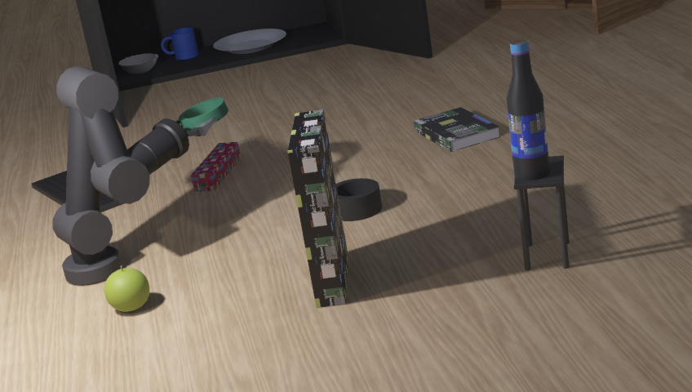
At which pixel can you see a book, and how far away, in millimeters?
(456,129), 2647 millimeters

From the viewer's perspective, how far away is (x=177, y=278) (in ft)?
7.251

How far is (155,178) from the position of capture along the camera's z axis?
2.729 metres

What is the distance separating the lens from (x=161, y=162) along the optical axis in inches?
88.18

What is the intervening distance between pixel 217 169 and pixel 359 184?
0.387 m

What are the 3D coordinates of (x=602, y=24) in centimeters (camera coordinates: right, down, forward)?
(70.9, -47.4, 324.3)

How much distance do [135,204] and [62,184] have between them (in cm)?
24.3

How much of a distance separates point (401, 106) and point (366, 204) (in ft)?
2.188

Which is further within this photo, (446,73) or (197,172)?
(446,73)

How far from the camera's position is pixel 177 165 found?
2.788 metres

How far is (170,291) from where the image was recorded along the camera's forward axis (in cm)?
216.0

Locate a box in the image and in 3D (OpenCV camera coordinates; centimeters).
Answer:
[215,167], at (-29.0, -6.5, 261.4)

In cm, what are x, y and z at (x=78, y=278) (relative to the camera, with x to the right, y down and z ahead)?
(-50.9, 15.8, 223.5)

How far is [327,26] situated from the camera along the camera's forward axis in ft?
12.202

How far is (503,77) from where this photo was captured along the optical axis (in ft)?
9.919

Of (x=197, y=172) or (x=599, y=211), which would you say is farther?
(x=197, y=172)

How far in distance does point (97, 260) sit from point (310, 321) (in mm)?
508

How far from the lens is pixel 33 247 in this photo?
2.458 m
